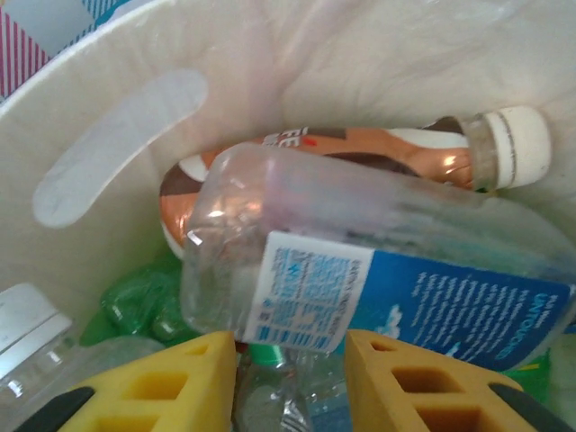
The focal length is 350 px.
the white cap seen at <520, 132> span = 2.9 cm
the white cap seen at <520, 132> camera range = 12.5 cm
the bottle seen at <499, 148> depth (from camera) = 12.7 cm
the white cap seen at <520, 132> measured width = 1.9 cm
